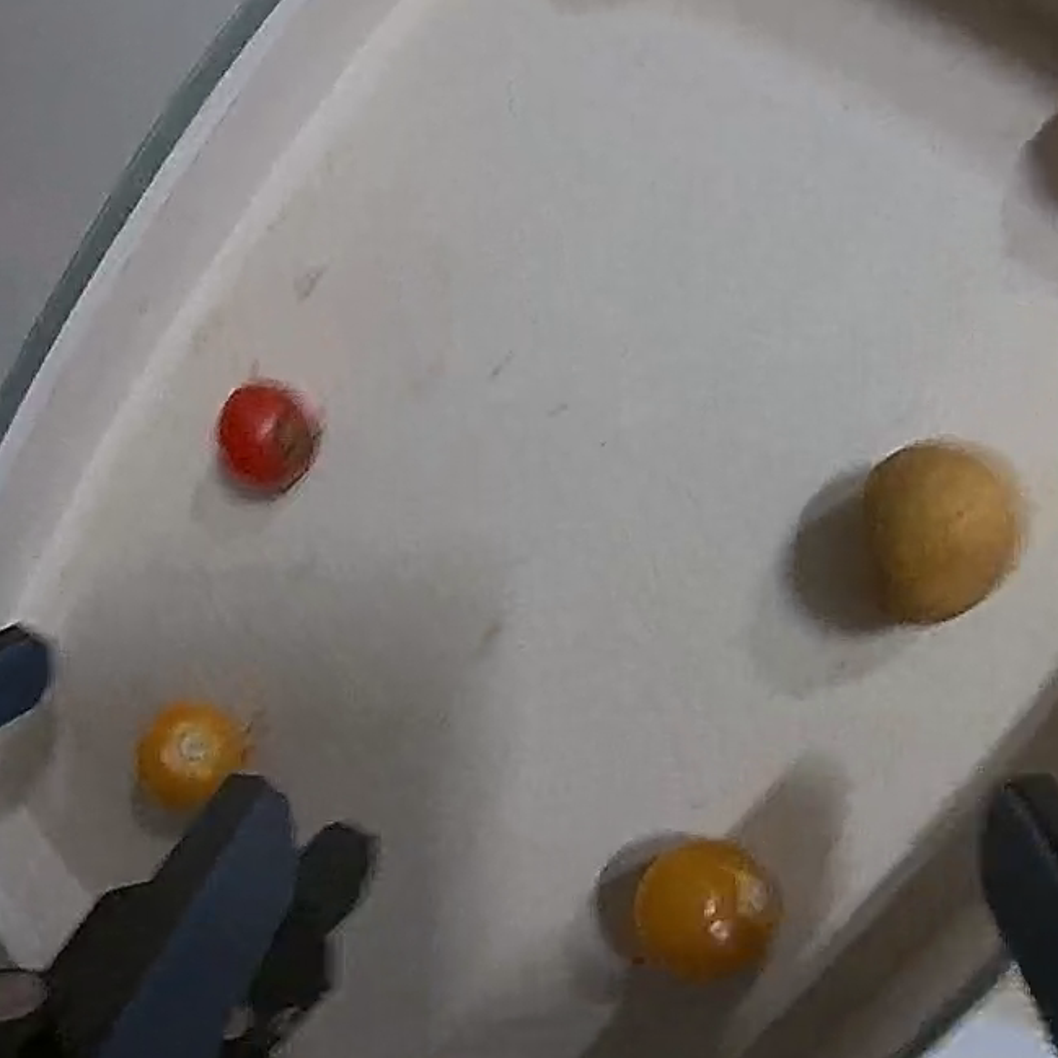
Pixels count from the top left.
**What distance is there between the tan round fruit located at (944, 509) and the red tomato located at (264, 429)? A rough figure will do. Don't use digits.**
one hundred twenty-three millimetres

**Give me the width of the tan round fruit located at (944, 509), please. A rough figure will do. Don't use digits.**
twenty-two millimetres

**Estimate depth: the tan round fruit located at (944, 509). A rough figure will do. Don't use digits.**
one hundred thirty-five millimetres

